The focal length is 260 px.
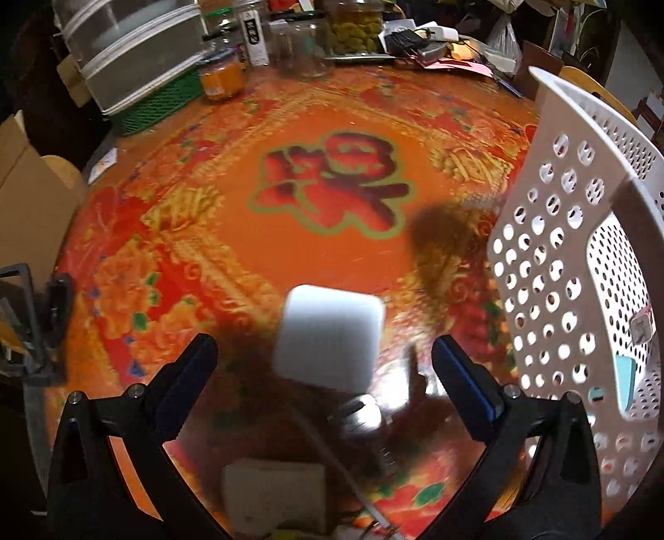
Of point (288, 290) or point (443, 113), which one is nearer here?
point (288, 290)

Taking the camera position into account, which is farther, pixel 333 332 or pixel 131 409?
pixel 333 332

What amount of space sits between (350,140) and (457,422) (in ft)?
0.797

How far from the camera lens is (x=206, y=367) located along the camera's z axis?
9.2 cm

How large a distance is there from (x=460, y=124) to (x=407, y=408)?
285 mm

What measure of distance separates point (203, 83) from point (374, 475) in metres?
0.455

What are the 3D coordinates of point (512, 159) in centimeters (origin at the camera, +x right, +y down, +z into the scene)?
(20.2, -10.9, 20.2)

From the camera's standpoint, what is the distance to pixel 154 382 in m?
0.067

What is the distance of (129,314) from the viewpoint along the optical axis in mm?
161

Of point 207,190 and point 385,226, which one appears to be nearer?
point 385,226

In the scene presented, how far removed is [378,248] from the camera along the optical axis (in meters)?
0.169

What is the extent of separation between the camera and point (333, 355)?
0.350 ft

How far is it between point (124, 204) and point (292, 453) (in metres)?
0.298

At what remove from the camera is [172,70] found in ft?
0.872

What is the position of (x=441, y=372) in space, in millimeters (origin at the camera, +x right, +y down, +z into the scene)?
(50, 48, 94)

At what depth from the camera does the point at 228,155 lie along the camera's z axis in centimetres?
23.3

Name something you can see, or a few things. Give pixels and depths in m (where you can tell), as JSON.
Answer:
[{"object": "pale sponge-like block", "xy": [274, 494]}, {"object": "thin white cable", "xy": [350, 482]}, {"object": "white perforated plastic basket", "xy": [552, 258]}, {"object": "glossy red-and-orange tablecloth", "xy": [266, 249], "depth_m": 0.176}, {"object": "white charger cube", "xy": [330, 337], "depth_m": 0.110}]

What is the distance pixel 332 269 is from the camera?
0.165 meters
